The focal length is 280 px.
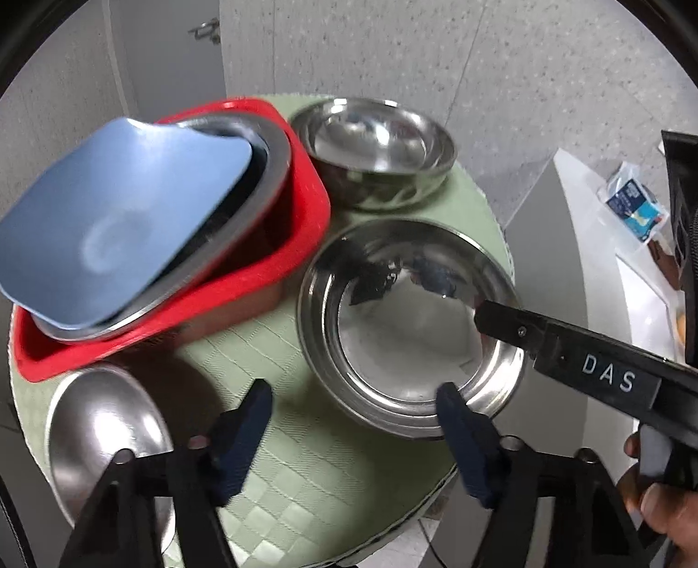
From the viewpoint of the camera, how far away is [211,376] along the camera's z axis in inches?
7.50

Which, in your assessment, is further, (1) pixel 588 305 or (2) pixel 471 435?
(1) pixel 588 305

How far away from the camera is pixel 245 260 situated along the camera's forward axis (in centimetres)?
23.4

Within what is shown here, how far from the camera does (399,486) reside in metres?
0.161

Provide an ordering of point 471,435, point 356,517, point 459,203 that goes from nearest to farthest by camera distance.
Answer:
point 471,435
point 356,517
point 459,203

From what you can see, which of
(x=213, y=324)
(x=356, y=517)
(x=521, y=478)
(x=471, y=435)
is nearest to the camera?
(x=521, y=478)

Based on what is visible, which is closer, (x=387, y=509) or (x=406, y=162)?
(x=387, y=509)

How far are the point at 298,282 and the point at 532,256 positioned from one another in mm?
734

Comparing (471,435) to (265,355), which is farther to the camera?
(265,355)

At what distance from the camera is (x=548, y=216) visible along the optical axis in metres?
0.645

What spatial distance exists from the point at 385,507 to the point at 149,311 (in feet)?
0.630

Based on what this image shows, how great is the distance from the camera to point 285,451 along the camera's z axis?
0.555ft

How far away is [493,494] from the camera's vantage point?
0.180ft

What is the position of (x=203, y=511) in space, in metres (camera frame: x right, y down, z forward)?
(-0.034, 0.051, 0.045)

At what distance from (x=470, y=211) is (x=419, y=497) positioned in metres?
0.294

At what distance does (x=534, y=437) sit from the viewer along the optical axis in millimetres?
409

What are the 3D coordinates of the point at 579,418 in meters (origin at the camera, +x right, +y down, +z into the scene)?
(0.365, 0.203, 0.310)

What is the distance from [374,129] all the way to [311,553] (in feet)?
1.418

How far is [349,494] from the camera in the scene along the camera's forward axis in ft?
0.515

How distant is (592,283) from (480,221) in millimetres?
327

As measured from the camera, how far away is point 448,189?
12.84 inches

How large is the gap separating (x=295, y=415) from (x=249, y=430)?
0.366 ft

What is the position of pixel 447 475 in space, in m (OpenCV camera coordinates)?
(0.071, 0.135, 0.165)
